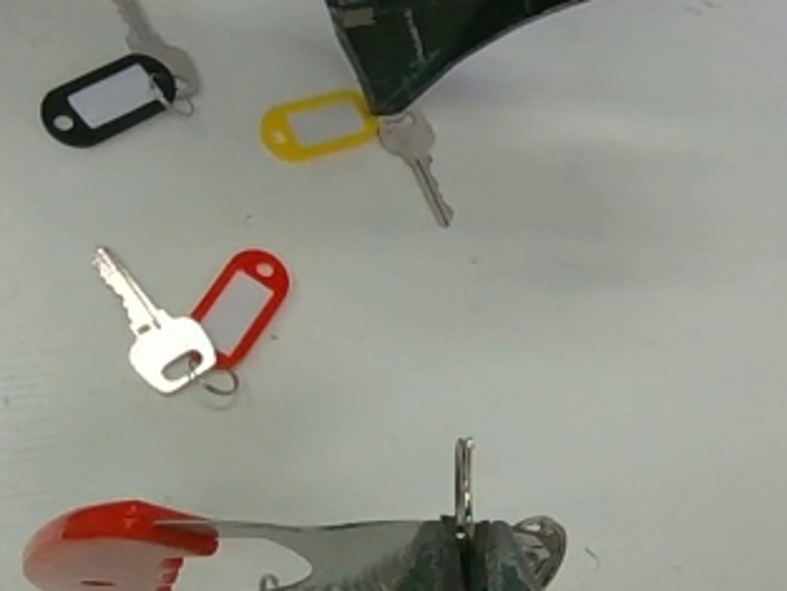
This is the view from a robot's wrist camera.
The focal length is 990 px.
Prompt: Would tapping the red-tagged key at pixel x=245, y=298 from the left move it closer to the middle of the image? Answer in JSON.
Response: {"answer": "yes"}

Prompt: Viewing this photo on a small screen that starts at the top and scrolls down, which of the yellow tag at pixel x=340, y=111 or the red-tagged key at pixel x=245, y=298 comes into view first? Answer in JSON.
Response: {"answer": "the yellow tag"}

